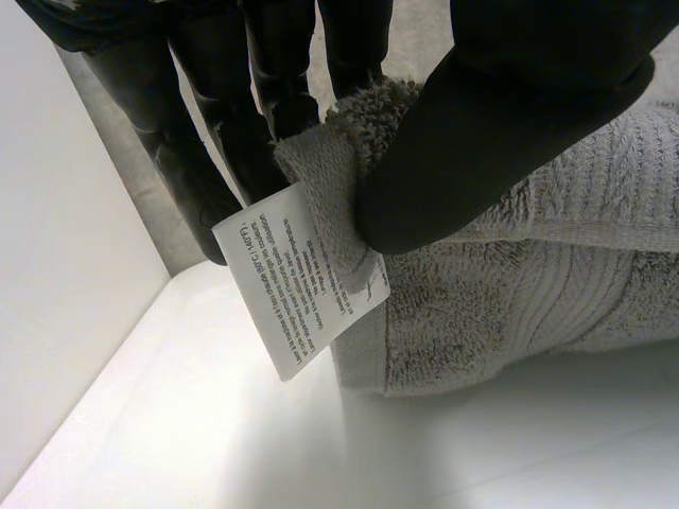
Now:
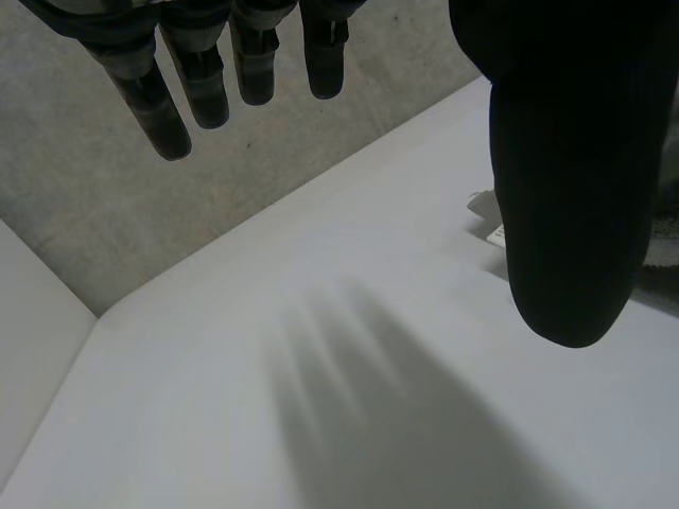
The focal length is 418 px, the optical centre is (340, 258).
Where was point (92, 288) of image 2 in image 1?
[173, 248]
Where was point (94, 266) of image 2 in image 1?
[181, 227]
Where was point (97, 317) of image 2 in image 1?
[170, 276]
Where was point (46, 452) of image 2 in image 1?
[109, 392]
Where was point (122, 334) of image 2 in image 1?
[194, 298]
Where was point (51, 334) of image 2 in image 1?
[131, 281]
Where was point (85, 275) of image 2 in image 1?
[170, 233]
